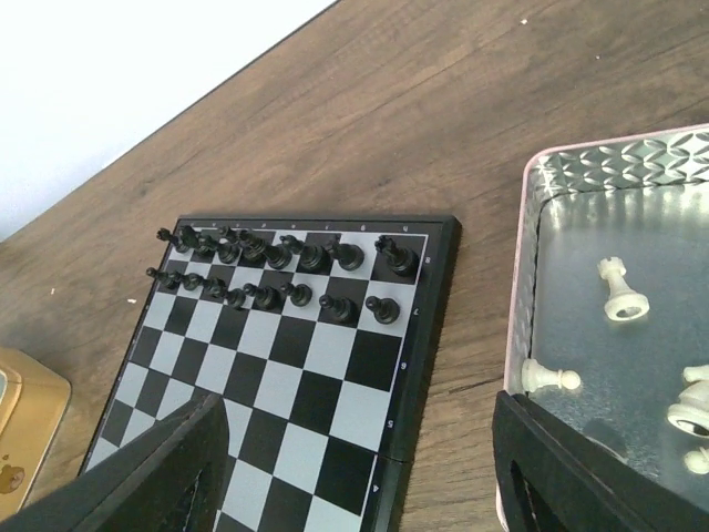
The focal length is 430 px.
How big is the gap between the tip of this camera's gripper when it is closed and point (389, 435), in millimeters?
148

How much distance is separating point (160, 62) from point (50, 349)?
0.357 m

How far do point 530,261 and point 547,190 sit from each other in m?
0.045

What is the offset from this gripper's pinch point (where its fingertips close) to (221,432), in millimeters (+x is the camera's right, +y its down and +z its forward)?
(-31, 3, 1)

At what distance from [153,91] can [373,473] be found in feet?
1.719

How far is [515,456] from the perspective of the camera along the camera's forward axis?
86 mm

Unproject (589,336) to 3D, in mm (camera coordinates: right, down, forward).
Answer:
(116, 34, 210)

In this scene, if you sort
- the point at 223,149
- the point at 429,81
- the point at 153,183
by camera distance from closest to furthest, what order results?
the point at 429,81 → the point at 223,149 → the point at 153,183

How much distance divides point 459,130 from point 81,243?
19.29 inches

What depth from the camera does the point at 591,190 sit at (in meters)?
0.232

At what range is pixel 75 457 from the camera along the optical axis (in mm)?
390

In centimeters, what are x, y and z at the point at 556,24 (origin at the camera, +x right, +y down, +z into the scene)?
(13.8, -16.3, 28.9)

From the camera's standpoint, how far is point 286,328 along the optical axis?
294 mm

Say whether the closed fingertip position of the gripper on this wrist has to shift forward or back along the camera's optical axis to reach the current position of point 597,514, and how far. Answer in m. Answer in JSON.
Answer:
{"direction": "back", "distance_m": 0.036}

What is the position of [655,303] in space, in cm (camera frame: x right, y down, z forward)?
(14.2, 1.7, 20.1)

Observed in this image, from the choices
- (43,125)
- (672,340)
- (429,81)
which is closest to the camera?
(672,340)

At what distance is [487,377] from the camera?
0.757 feet

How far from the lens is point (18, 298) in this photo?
58.5 cm

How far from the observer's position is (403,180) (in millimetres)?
310

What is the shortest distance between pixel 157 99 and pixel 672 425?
0.603 m

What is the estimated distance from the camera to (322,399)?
0.850 ft

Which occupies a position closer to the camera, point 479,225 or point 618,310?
point 618,310

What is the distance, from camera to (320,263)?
0.296 m

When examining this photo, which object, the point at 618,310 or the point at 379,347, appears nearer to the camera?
the point at 618,310

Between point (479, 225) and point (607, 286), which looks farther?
point (479, 225)

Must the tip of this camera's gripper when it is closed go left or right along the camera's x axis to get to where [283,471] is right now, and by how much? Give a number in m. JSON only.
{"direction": "left", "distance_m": 0.043}

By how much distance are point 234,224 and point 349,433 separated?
20.5 cm
